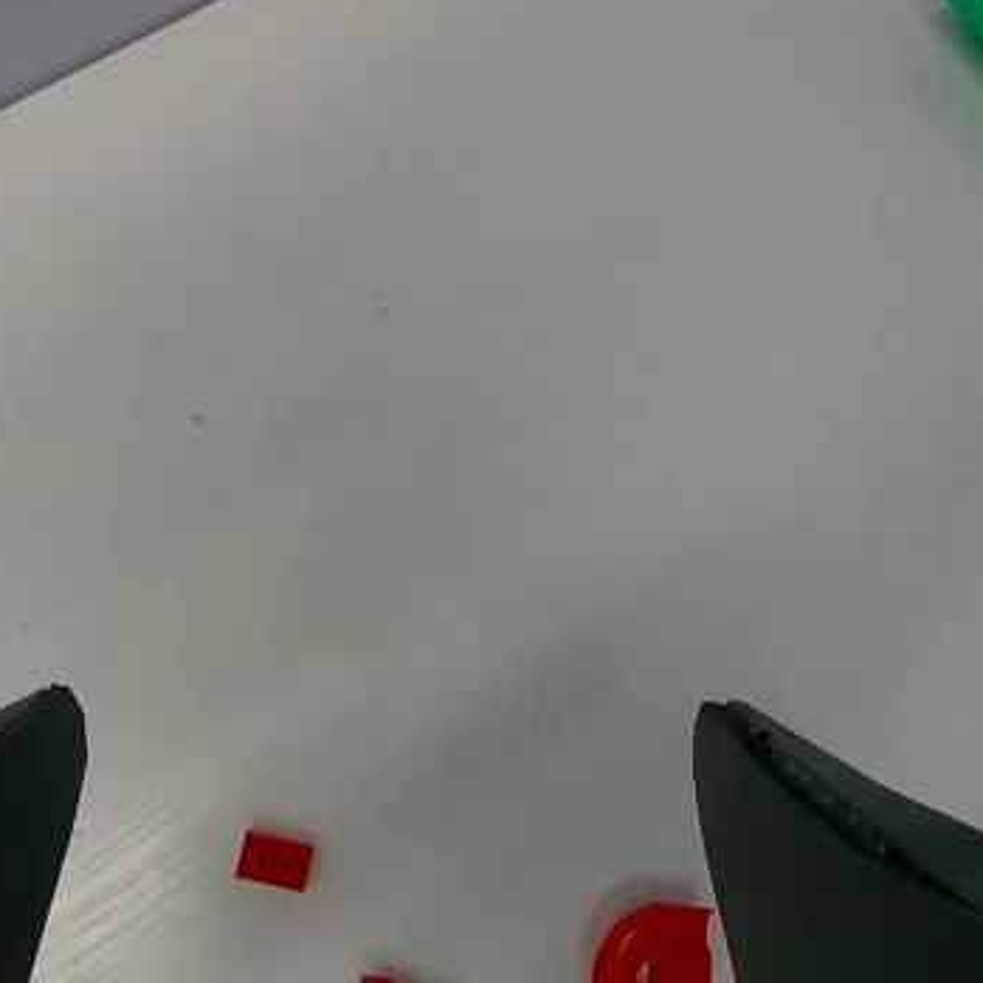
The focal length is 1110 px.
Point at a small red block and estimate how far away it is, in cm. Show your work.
Position in the image: (280, 860)
Edges: (240, 851), (311, 869)
Apparent size = sqrt((311 - 240)^2 + (869 - 851)^2) = 73 px
Actual size ≈ 2.4 cm
Distance = focal length * actual size / apparent size = 1110 * 2.4 / 73 = 36.5 cm
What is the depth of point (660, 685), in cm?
40.5
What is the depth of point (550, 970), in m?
0.379
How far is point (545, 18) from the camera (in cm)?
45.9
